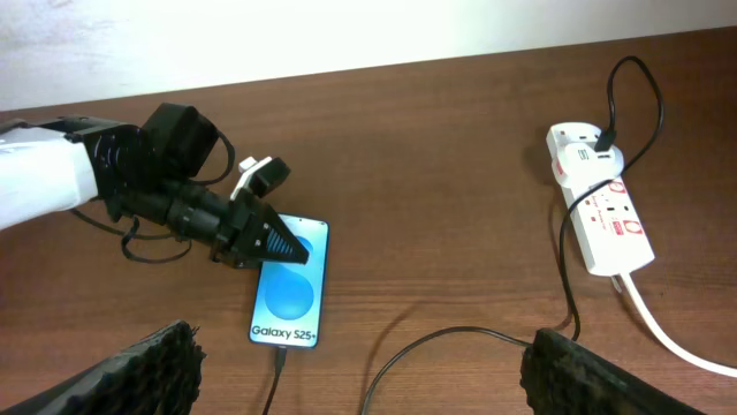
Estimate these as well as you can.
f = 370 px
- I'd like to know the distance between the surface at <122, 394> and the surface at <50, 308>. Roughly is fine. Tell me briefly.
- 56 cm
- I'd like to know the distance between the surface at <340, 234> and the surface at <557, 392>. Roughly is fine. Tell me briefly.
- 41 cm
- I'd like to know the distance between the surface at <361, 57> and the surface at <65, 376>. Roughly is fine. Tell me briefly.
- 60 cm
